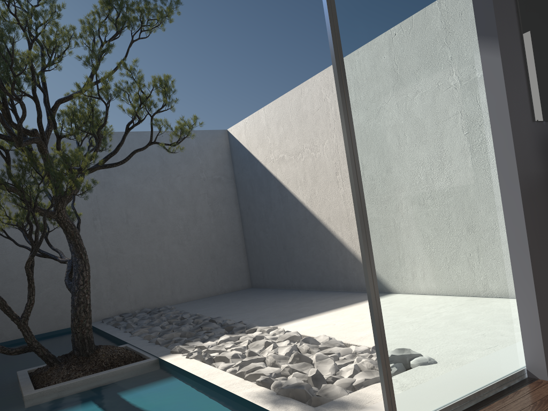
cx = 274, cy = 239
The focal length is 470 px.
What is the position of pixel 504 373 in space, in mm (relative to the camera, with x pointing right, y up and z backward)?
(1079, -628, -2218)

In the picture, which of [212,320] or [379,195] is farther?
[212,320]

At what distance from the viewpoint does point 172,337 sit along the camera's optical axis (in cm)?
463

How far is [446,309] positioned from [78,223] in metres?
3.38

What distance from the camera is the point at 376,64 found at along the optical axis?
1.92 m

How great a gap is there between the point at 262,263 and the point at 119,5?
4753 millimetres

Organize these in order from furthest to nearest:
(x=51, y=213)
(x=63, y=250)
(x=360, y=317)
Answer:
(x=63, y=250)
(x=360, y=317)
(x=51, y=213)

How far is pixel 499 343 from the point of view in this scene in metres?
2.21

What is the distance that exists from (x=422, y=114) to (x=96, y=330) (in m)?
5.48

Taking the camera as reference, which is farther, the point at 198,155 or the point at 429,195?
the point at 198,155

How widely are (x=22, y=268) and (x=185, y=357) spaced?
12.5 feet

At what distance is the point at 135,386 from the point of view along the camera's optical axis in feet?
11.0

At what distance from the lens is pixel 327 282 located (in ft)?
20.8

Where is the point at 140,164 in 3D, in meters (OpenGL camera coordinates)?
(-2.07, 1.17, -7.32)

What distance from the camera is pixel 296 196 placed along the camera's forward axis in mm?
6653

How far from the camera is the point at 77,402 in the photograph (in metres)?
3.19

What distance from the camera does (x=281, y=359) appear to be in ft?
10.5

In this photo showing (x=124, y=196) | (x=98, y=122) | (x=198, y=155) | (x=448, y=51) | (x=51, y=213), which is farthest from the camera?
(x=198, y=155)

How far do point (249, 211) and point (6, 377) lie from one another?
4454 mm

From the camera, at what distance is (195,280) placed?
25.1 feet

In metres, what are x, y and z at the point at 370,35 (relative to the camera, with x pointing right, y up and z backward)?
(0.39, 0.83, -1.92)

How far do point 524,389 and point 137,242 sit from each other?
6047 millimetres

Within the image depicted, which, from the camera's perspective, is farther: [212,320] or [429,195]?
[212,320]
